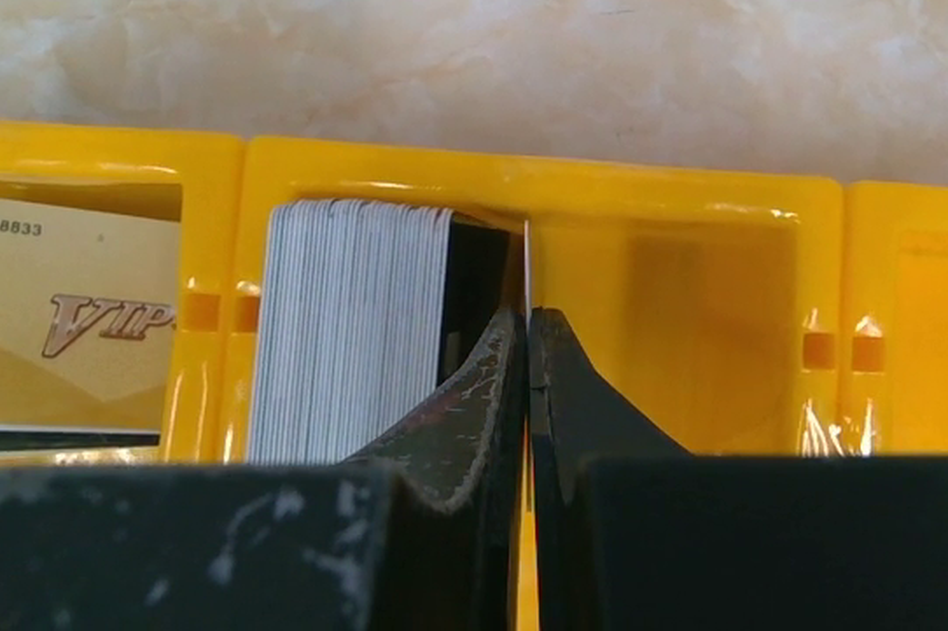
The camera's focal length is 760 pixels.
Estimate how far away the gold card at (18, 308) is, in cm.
18.4
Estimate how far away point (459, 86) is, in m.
0.226
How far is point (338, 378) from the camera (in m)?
0.136
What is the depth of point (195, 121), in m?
0.222
